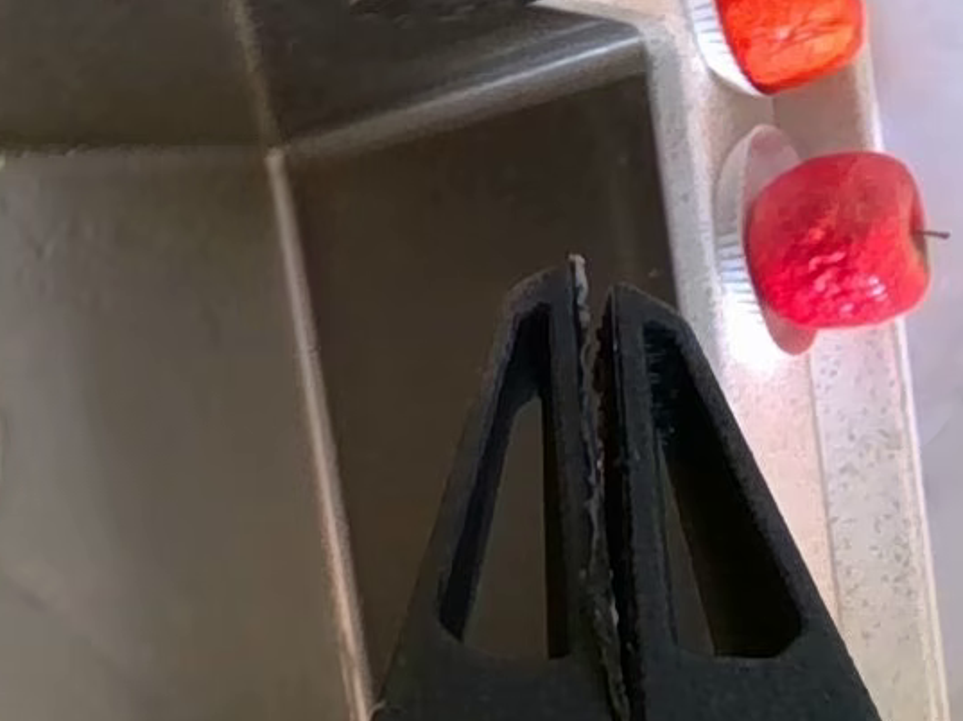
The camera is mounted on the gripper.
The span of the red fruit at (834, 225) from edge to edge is 7 centimetres.
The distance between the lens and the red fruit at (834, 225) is 49 centimetres.
